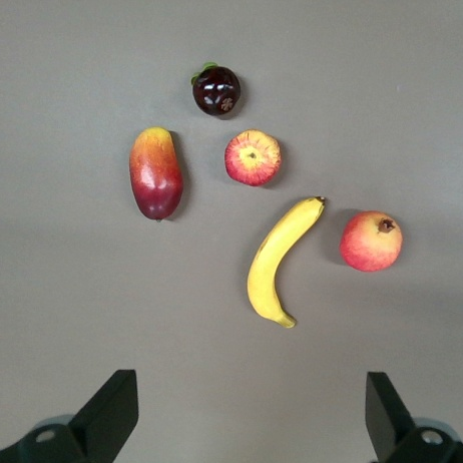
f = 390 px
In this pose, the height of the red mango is 2 inches.
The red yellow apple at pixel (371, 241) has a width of 3 inches.
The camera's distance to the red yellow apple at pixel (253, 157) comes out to 19 inches.
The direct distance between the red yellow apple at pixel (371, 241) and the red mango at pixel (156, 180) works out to 11 inches.
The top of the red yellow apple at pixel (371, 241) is 3 inches above the table.
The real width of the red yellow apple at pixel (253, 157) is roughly 3 inches.
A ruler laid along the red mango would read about 5 inches.
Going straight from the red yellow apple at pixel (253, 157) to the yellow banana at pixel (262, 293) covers 7 inches.
